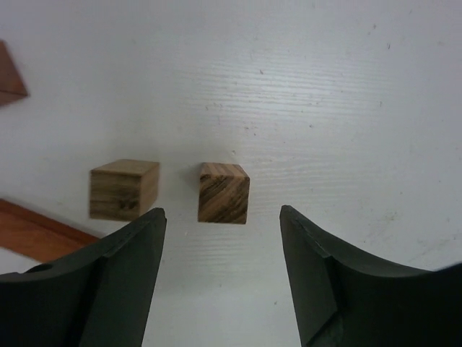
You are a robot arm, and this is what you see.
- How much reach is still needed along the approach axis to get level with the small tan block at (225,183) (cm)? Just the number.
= 2.3
